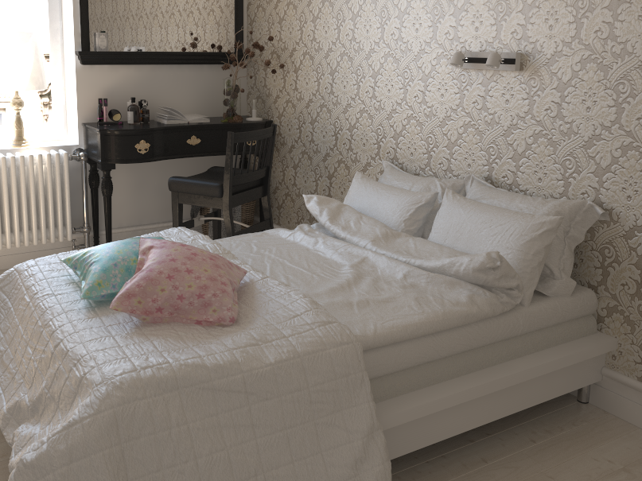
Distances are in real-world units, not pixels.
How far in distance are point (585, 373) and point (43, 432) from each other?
5.93 feet

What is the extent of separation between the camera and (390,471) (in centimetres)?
191

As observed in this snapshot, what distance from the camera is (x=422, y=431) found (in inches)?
85.0

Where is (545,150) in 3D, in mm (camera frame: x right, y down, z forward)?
(854, -344, 2691)

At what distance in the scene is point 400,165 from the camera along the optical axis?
3404 millimetres

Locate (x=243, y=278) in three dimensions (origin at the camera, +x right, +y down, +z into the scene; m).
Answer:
(-0.26, 0.12, 2.32)

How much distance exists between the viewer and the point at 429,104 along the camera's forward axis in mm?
3172

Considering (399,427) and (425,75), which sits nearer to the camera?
(399,427)

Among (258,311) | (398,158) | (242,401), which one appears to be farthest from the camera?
(398,158)

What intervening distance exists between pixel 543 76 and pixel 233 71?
7.87 ft

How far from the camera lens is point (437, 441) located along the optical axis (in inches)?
86.9

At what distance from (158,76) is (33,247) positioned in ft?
4.16

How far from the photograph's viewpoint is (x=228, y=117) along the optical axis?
4290 mm

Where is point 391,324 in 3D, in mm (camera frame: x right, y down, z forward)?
(207, 245, 2105)

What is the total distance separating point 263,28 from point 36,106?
58.0 inches

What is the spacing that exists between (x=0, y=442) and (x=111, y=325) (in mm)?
703

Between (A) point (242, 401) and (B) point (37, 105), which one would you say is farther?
(B) point (37, 105)

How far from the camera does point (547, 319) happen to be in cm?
246

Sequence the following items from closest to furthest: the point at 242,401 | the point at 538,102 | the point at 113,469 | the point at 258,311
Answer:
the point at 113,469 < the point at 242,401 < the point at 258,311 < the point at 538,102

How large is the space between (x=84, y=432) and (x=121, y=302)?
467mm

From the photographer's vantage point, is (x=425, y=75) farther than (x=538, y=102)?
Yes

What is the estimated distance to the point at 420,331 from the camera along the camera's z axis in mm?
2123

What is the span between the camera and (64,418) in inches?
67.7
